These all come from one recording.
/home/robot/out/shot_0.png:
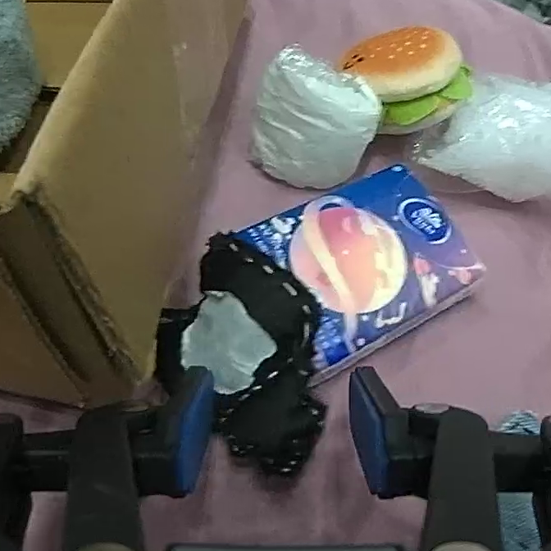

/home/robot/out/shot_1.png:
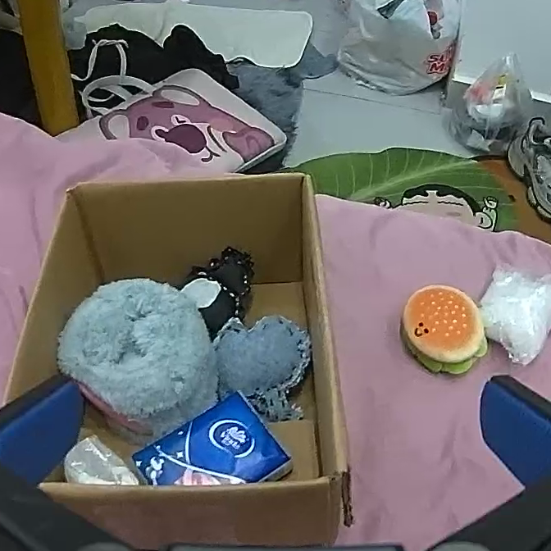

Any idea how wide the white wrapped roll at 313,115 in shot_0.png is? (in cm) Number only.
4.2
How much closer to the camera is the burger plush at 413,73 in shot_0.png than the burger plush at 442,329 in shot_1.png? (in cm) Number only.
16.3
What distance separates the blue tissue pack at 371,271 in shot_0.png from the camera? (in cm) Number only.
18.0
